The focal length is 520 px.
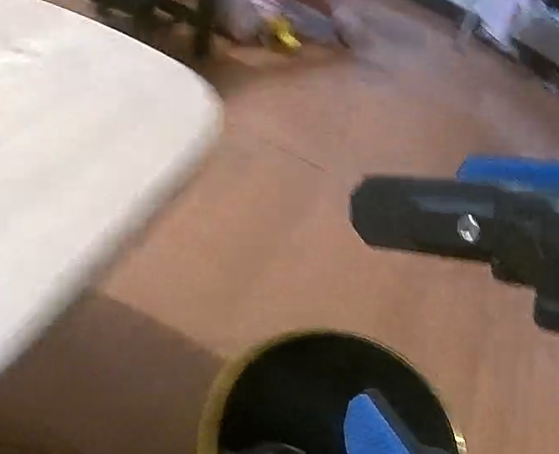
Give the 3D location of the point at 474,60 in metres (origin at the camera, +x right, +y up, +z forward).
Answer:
(1.031, 0.824, 2.403)

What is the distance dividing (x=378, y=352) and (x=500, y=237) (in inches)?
15.32

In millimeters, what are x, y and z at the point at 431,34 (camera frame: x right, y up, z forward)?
(827, 960, 2452)

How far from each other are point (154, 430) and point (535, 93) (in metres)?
2.601

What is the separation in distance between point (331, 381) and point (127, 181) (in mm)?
341

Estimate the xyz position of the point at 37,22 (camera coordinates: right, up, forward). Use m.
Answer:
(-0.176, 0.161, 0.342)

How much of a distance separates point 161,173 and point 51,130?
0.065 meters

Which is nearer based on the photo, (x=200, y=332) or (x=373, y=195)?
(x=373, y=195)

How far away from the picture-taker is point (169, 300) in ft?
2.445

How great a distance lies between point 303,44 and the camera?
1678 millimetres

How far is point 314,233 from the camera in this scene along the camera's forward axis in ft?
3.179

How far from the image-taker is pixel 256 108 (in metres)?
1.244

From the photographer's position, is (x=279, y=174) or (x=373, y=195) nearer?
(x=373, y=195)

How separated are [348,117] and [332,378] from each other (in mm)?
990

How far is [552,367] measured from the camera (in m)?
0.955

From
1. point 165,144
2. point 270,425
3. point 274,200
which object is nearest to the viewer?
point 165,144

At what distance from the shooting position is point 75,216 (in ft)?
0.694

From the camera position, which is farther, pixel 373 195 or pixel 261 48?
pixel 261 48

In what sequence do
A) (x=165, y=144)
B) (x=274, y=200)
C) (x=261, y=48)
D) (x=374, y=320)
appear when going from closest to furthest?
(x=165, y=144) → (x=374, y=320) → (x=274, y=200) → (x=261, y=48)

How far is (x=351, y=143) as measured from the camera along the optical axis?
1274mm

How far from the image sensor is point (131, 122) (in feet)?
0.904

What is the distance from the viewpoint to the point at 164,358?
670mm

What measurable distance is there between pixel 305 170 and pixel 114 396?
2.174 feet
